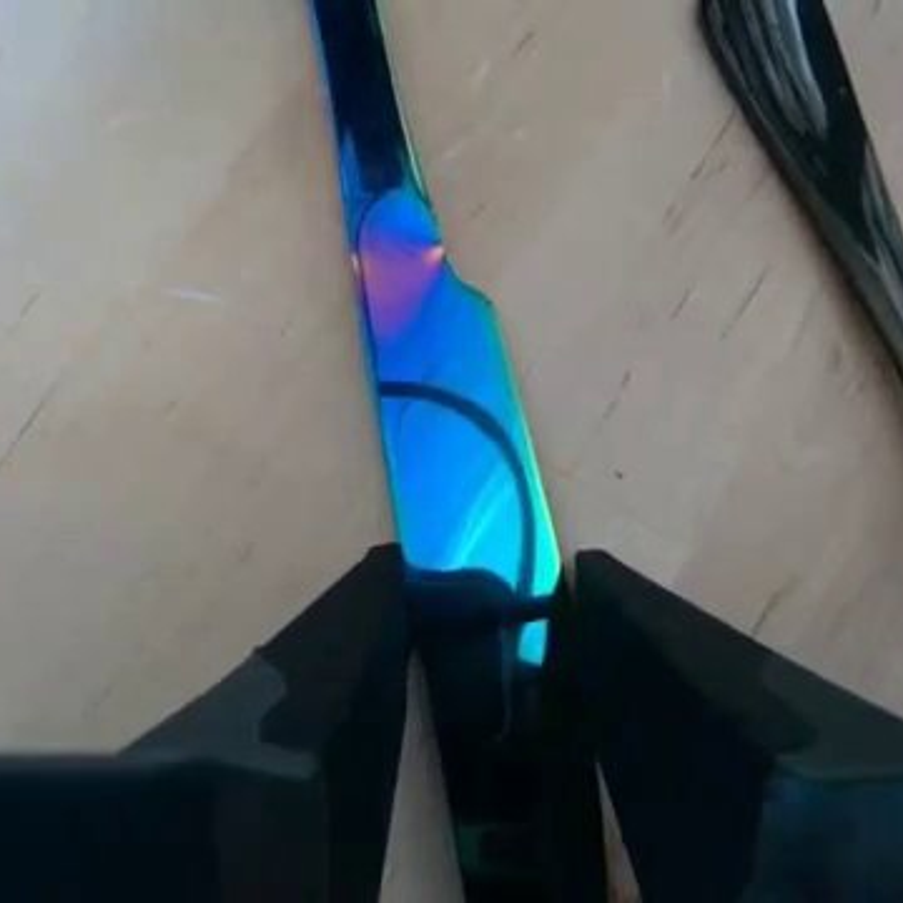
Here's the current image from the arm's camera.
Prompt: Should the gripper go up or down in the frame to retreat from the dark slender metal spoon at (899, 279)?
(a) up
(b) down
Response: b

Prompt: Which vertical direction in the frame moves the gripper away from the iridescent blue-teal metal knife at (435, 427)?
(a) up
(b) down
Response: b

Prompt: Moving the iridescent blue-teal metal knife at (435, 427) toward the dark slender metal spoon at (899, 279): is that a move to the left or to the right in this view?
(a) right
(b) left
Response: a

